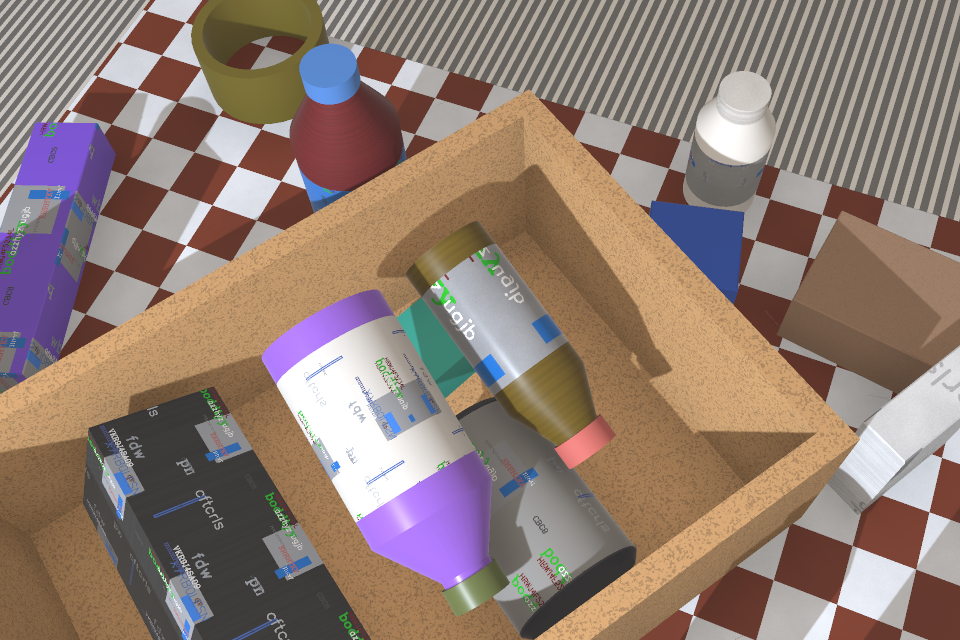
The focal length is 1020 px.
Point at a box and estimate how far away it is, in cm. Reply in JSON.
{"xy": [901, 435], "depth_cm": 50.8}
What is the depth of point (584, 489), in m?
0.528
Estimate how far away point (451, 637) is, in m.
0.553
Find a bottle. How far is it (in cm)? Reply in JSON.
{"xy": [510, 341], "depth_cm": 50.9}
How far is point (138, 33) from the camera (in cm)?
77.8
